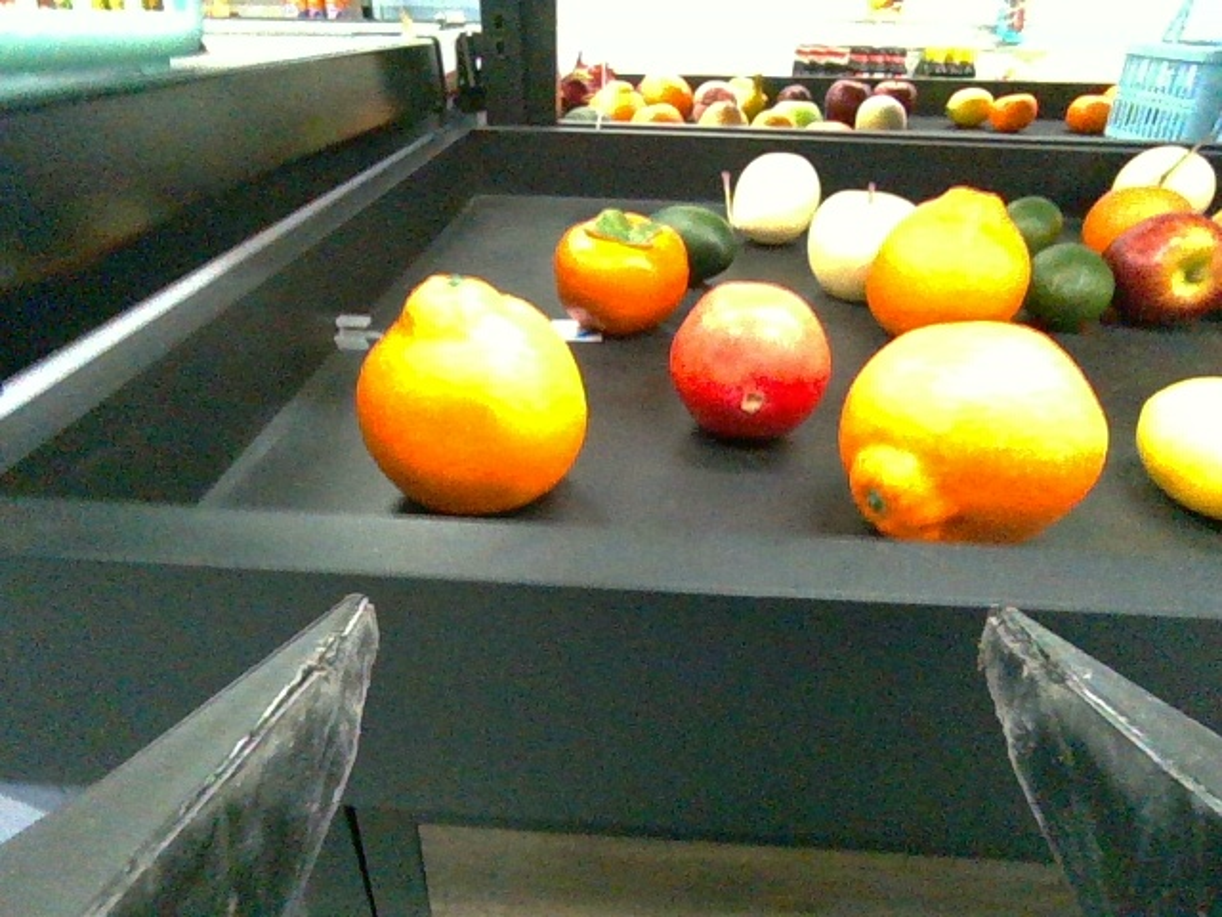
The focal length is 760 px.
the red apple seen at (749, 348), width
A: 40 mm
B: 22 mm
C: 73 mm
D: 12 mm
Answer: C
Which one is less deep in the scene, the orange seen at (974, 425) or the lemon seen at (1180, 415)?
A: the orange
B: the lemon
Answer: A
